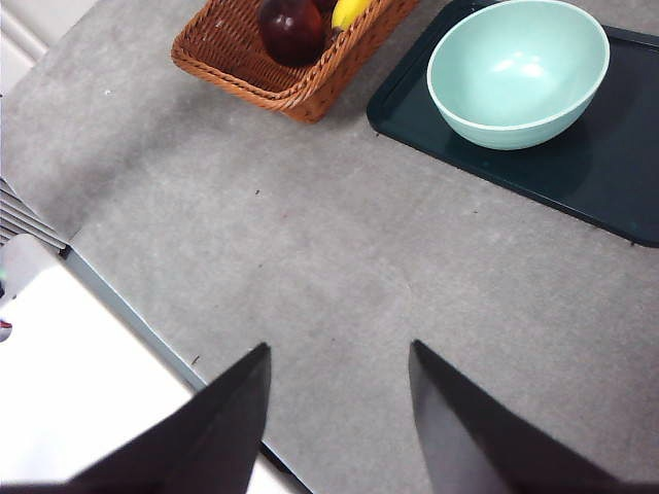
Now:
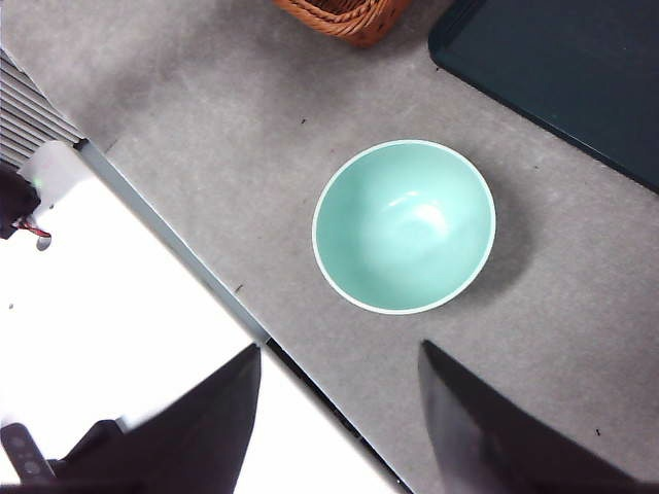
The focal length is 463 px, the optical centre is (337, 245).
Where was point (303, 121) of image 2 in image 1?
[257, 193]
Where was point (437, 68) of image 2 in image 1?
[377, 134]
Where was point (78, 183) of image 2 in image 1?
[41, 273]
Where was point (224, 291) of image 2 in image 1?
[182, 365]
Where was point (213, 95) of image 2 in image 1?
[173, 177]
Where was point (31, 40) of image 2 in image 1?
[6, 145]
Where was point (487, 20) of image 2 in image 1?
[418, 89]
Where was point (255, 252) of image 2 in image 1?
[212, 321]
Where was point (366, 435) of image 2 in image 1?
out of view
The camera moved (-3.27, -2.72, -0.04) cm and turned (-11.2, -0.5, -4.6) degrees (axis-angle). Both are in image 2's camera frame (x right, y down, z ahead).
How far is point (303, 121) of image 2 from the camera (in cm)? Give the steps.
Same point in image 1: (257, 193)
Lens distortion: small
Corrected for the turn = (257, 193) rotated by (11.2, 0.5, 4.6) degrees = (266, 92)
Shift in x = 266 - 303 = -37 px
Pixels from centre = 266 - 337 = -71 px
Depth = (focal length * move right - pixels from centre * move ahead) / shift = (463 * (-3.27) - (-71) * (-0.04)) / (-37) = (-1514.01 - 2.84) / (-37) = -1516.85 / (-37) = 41.0 cm
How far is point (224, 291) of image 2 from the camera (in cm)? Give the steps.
Same point in image 1: (182, 365)
Lens distortion: small
Corrected for the turn = (182, 365) rotated by (11.2, 0.5, 4.6) degrees = (185, 260)
Shift in x = 185 - 224 = -39 px
Pixels from centre = 185 - 337 = -152 px
Depth = (focal length * move right - pixels from centre * move ahead) / shift = (463 * (-3.27) - (-152) * (-0.04)) / (-39) = (-1514.01 - 6.08) / (-39) = -1520.09 / (-39) = 39.0 cm
